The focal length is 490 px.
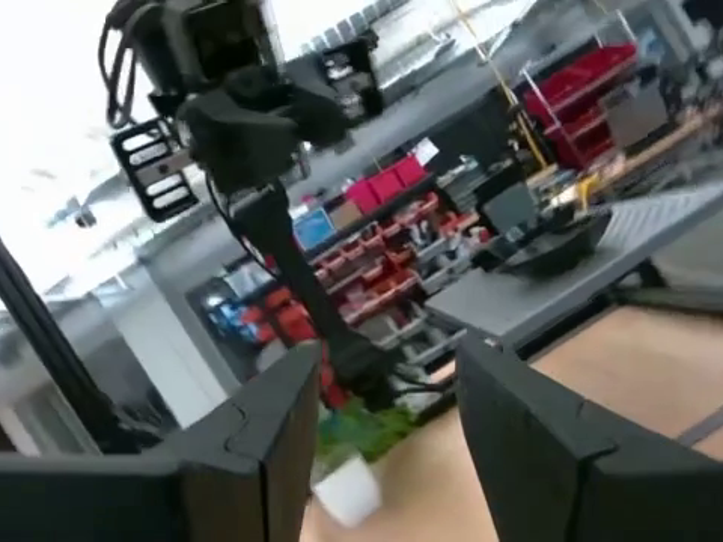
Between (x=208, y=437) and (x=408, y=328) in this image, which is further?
(x=408, y=328)

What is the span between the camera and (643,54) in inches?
178.13

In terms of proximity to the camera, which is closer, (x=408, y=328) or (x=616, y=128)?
(x=408, y=328)

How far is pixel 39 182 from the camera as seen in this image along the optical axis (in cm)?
370.0

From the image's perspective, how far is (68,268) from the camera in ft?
14.64

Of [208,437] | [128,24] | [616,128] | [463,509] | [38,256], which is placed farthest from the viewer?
[38,256]

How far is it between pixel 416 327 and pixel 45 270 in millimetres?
3752

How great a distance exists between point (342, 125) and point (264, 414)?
241 millimetres

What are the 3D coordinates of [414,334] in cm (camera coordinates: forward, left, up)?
(236.7, -25.3, -31.0)

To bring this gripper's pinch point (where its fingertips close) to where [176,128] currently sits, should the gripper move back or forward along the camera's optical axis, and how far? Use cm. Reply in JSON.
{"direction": "forward", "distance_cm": 18.1}

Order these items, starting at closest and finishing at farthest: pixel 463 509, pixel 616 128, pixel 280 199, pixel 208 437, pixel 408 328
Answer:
pixel 208 437
pixel 463 509
pixel 280 199
pixel 408 328
pixel 616 128

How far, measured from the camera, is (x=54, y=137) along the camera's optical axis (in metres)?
3.47

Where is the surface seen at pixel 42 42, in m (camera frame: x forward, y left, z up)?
(2.791, 1.902, 1.360)

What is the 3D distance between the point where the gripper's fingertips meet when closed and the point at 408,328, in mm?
2268

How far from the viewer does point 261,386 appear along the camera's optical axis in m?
0.08

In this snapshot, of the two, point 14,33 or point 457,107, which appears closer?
point 14,33

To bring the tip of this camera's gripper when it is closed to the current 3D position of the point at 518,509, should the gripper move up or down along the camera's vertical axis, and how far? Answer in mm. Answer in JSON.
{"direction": "down", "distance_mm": 18}

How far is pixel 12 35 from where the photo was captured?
2.65 metres

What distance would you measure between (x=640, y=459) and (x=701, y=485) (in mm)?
15

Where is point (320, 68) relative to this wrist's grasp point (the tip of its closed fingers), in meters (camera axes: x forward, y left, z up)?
(0.205, 0.032, 0.150)

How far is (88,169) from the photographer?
3.88m

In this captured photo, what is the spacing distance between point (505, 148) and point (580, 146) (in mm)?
623

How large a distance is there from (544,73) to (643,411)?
15.635ft

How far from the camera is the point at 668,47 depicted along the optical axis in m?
4.53

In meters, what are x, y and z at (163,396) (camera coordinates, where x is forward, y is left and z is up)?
(4.668, 1.951, -1.237)

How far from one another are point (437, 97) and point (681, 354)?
4438mm

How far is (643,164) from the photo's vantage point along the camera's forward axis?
228.0 centimetres
